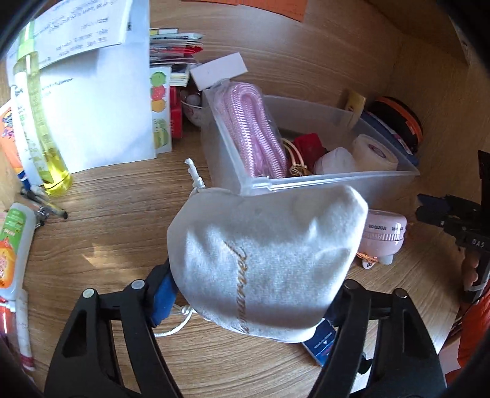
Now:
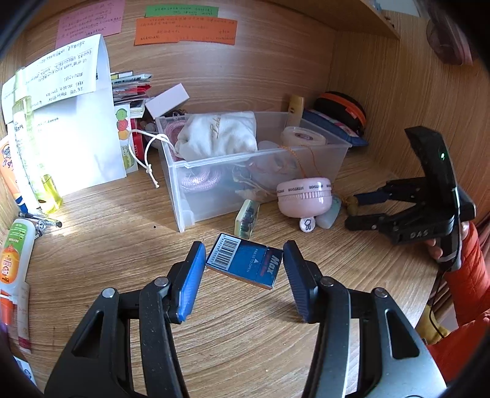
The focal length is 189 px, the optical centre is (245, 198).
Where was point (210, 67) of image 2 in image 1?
[271, 41]
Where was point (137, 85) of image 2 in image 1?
[184, 44]
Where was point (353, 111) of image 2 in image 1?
[412, 126]
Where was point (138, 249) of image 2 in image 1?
hidden
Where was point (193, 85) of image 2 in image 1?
[248, 57]
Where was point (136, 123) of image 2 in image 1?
[175, 92]
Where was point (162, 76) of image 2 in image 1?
[212, 41]
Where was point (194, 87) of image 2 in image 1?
[249, 60]
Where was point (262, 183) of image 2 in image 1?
hidden
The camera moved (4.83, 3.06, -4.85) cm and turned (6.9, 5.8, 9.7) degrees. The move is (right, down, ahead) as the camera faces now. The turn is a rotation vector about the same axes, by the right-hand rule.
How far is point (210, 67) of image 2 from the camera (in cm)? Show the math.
Same point in image 1: (271, 41)
Lens distortion: too large to triangulate
Depth by eye ~ 32.3 cm
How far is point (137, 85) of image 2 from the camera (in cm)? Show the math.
Same point in image 1: (184, 44)
Lens distortion: too large to triangulate
Depth by eye ~ 19.6 cm
